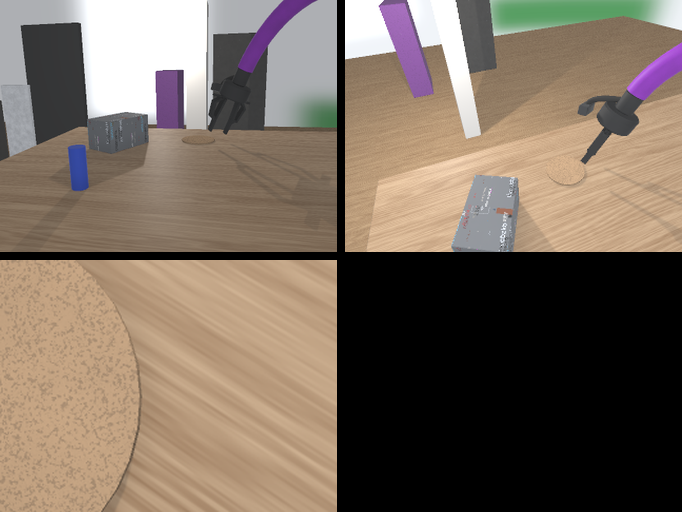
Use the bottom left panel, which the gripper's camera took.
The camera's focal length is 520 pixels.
Euclidean distance the spot at pixel (237,368) to the spot at pixel (9,271) (inches): 3
camera range to the spot at pixel (9,271) (inches): 6
lens-to-spot at pixel (237,368) distance (inches): 6
the spot at pixel (291,388) range from camera (inches): 6
measured depth of the spot at pixel (237,481) (inches): 6
the spot at pixel (37,444) range from camera (inches): 6
the spot at pixel (291,388) / the spot at pixel (237,481) distance (inches): 1
